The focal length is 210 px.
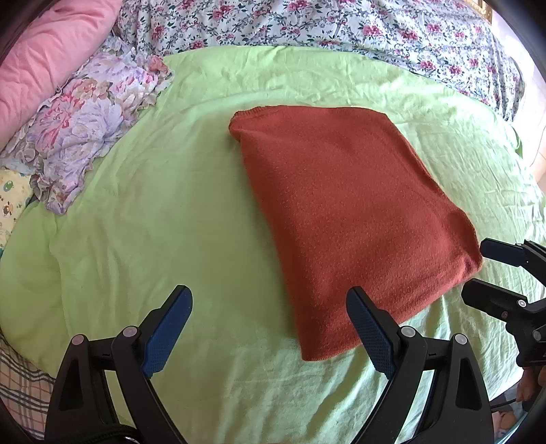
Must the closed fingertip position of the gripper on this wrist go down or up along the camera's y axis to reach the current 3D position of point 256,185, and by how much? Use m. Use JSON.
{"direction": "up", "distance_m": 0.084}

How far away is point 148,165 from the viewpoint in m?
0.309

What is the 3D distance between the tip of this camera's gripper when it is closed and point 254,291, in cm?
8.1

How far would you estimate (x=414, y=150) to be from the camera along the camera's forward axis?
24.2 centimetres

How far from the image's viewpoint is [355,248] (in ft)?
0.609

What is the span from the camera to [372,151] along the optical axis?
253 mm

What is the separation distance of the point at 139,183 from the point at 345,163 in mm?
313

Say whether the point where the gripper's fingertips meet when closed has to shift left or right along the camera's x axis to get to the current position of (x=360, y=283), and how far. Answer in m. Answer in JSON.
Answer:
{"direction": "right", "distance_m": 0.081}

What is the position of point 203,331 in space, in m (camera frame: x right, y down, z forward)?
(-0.066, 0.104, 0.185)

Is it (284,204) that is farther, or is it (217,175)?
(217,175)

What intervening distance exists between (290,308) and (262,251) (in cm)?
6.8

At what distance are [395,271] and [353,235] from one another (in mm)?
57

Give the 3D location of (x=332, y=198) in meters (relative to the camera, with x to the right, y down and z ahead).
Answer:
(0.067, -0.030, 0.212)

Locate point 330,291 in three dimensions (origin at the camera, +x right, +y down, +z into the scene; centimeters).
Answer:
(5.2, 5.4, 16.8)

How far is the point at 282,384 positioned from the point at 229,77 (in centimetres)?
56.9

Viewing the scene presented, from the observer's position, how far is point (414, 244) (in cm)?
18.7

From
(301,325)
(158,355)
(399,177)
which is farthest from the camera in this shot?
(399,177)

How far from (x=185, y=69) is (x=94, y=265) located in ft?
1.652

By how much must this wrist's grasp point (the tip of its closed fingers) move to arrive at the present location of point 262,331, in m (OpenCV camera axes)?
(-0.007, 0.064, 0.054)

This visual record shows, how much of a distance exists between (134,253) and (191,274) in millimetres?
90

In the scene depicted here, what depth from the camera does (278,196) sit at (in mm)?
219

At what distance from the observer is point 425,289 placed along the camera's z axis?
165mm

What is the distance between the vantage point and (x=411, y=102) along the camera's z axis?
37.0cm

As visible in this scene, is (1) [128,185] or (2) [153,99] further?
(2) [153,99]

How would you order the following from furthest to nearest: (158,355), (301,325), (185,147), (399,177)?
1. (185,147)
2. (399,177)
3. (301,325)
4. (158,355)

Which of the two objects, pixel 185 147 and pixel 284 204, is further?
pixel 185 147

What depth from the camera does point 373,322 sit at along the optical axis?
2.98 inches
